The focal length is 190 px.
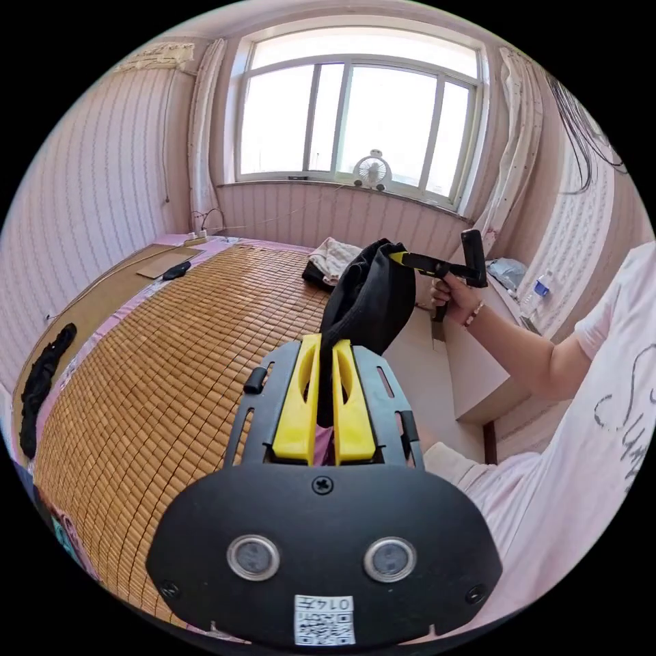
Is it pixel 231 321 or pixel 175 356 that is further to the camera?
pixel 231 321

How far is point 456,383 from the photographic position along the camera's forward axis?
39.05 inches

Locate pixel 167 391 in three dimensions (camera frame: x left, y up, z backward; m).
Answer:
(0.398, -0.138, -0.356)

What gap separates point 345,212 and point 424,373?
1.225m

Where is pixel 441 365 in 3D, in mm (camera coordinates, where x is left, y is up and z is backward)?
(-733, -201, -1130)

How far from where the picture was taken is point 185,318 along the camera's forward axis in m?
0.530

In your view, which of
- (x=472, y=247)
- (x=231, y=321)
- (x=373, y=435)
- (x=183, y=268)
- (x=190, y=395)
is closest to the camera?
(x=373, y=435)

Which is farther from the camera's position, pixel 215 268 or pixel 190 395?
pixel 215 268

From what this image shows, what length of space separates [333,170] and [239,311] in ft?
4.369

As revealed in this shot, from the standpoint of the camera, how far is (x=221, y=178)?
3.965 ft

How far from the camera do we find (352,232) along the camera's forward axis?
1324 millimetres

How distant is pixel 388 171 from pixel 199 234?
4.344 ft

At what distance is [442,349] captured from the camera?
1.228 m

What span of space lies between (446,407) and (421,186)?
1491mm

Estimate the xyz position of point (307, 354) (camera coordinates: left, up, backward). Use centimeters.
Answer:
(1.2, -1.1, -10.3)

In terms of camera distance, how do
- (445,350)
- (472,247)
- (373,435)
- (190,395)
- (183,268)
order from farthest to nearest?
(445,350) → (183,268) → (190,395) → (472,247) → (373,435)

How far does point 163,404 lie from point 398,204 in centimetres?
154.7

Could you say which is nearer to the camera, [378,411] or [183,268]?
[378,411]

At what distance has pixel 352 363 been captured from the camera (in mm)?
98

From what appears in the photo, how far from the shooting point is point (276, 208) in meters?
1.332

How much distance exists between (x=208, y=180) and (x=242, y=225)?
1.893 ft

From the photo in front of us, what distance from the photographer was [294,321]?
56.4 centimetres

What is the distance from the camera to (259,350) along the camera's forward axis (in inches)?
18.64
